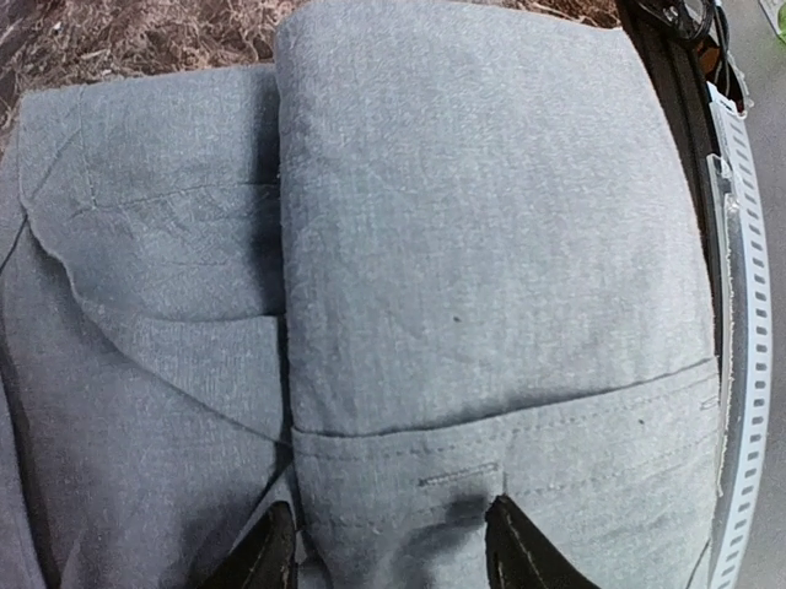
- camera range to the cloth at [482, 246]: 0.103 meters
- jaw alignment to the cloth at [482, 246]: 0.022 meters to the right, 0.056 meters up
